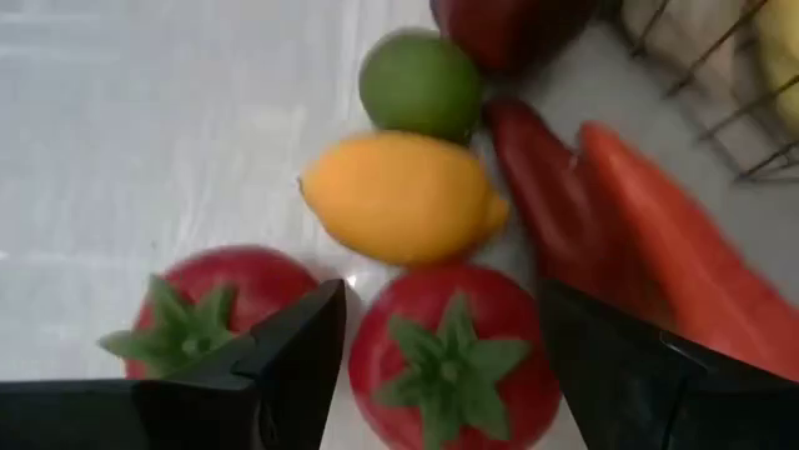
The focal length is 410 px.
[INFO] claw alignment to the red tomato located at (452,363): Right by 0 in, down by 1 in.
